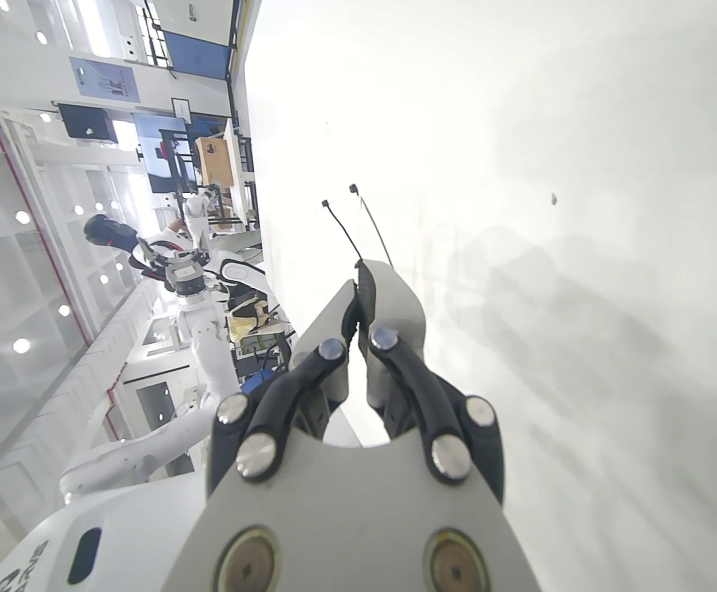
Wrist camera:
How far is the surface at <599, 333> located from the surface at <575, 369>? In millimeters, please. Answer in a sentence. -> The surface at <575, 369> lies at a distance from the surface at <599, 333> of about 19 mm.
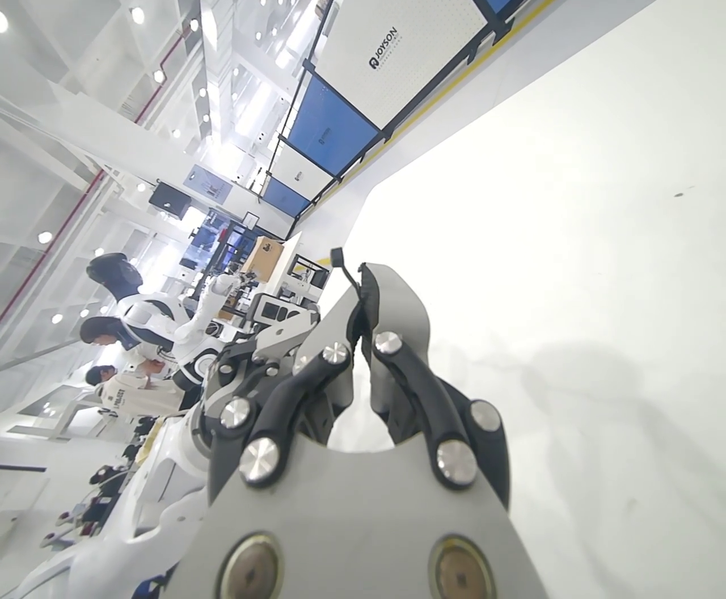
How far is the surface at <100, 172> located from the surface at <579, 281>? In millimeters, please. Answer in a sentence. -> The surface at <579, 281> lies at a distance from the surface at <100, 172> of about 7701 mm.
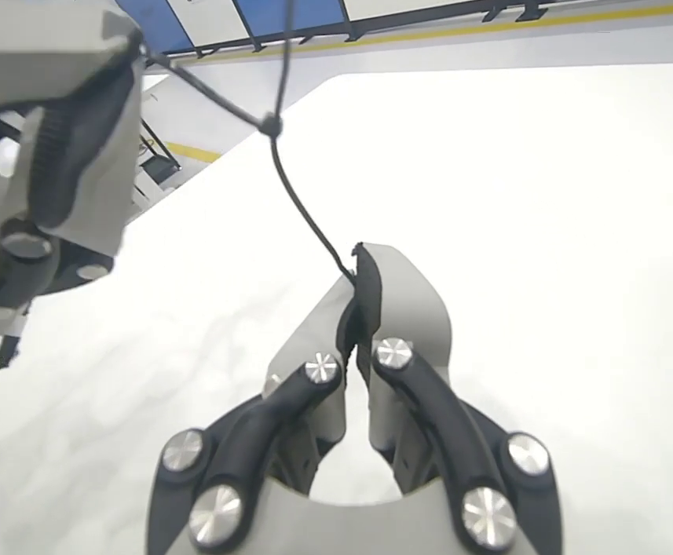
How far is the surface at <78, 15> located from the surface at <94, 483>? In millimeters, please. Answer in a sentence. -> The surface at <94, 483> lies at a distance from the surface at <78, 15> of about 258 mm.
